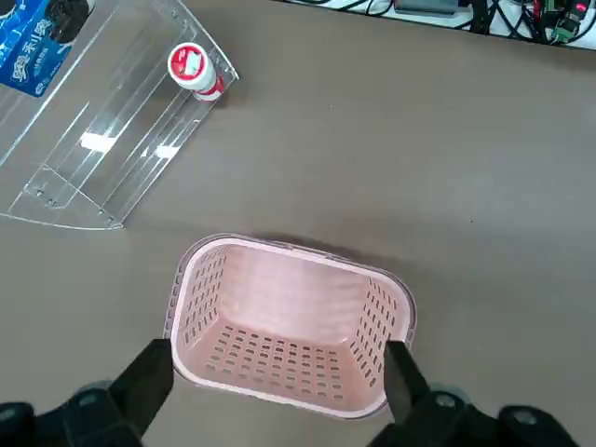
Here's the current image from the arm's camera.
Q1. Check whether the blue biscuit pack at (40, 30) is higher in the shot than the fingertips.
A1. yes

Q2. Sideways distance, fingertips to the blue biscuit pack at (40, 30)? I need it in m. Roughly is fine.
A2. left 0.24

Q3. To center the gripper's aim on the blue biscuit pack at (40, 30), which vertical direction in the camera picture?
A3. up

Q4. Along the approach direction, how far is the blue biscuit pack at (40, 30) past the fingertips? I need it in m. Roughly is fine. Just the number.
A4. 0.21

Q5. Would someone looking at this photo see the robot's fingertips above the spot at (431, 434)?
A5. yes

